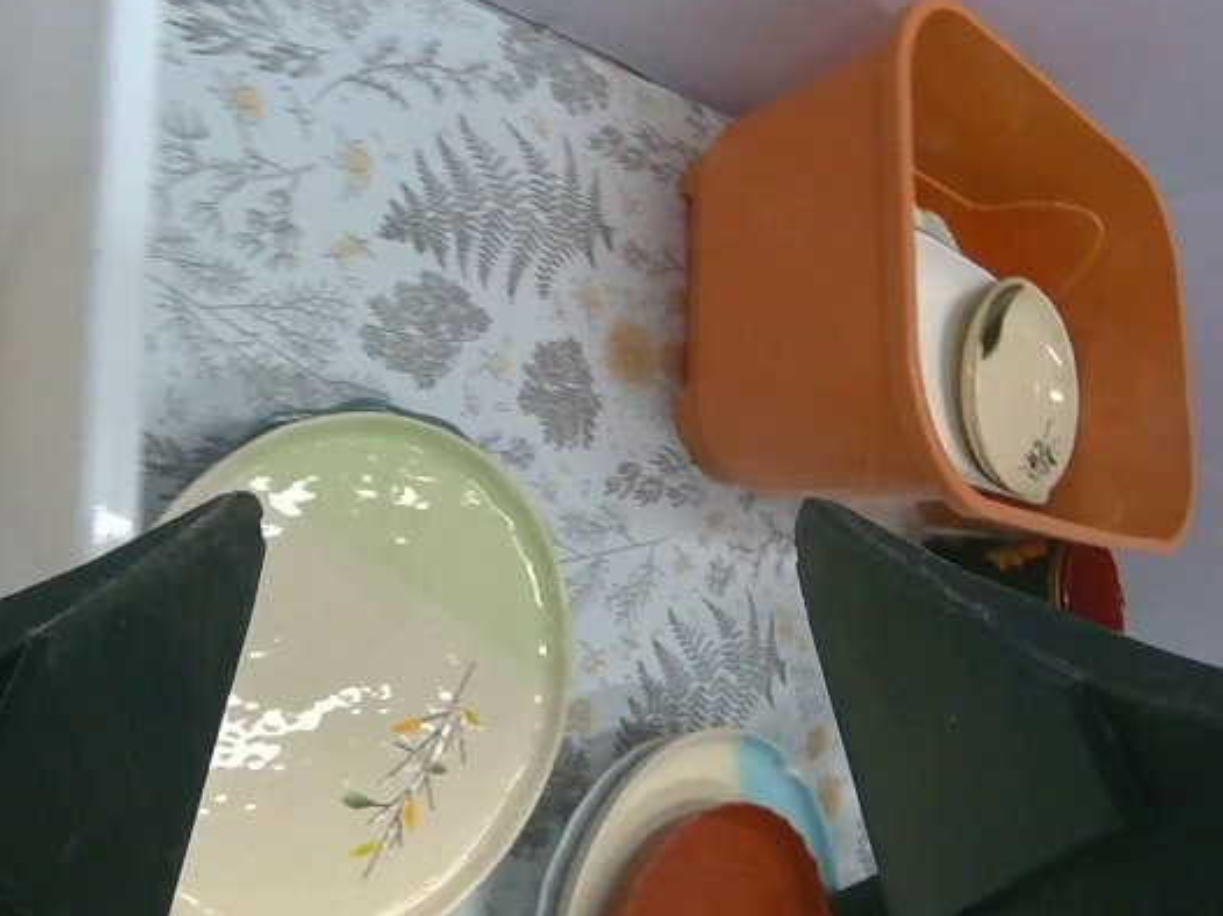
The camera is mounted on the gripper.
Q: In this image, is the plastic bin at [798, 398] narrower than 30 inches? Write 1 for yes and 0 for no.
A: 1
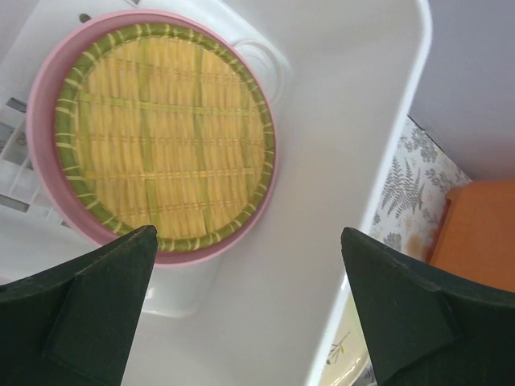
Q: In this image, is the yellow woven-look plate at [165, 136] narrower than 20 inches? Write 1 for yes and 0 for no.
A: 1
